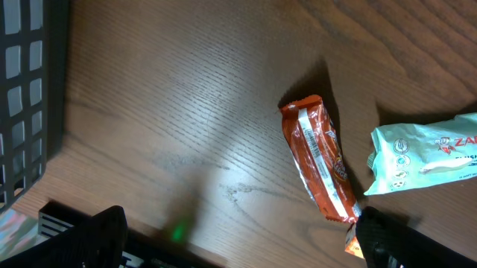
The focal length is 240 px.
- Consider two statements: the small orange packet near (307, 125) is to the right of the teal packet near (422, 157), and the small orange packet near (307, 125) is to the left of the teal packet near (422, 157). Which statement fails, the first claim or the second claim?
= the first claim
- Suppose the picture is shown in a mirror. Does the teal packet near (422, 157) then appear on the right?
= no
